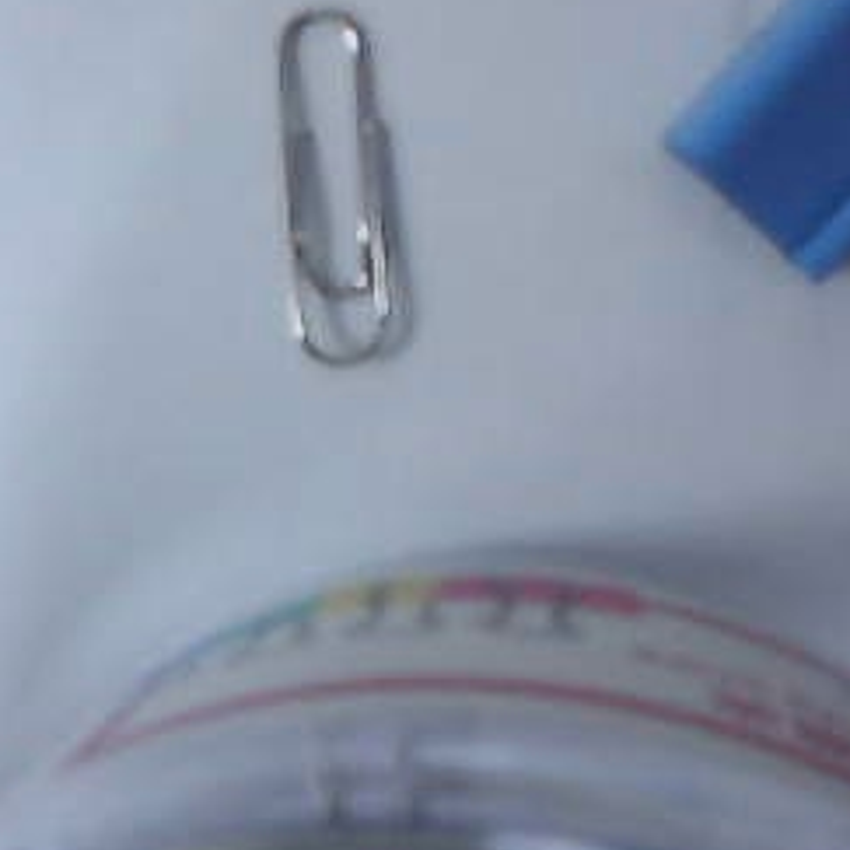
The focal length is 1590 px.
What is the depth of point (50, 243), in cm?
13.1
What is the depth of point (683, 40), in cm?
12.1
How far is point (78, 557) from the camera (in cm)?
13.5
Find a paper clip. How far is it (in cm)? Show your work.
Location: (313, 288)
Edges: (330, 7), (345, 364)
Apparent size = √((345 - 330)² + (364 - 7)²) = 357 px
Real size ≈ 2.8 cm
Distance = focal length · real size / apparent size = 1590 · 2.8 / 357 = 12.5 cm
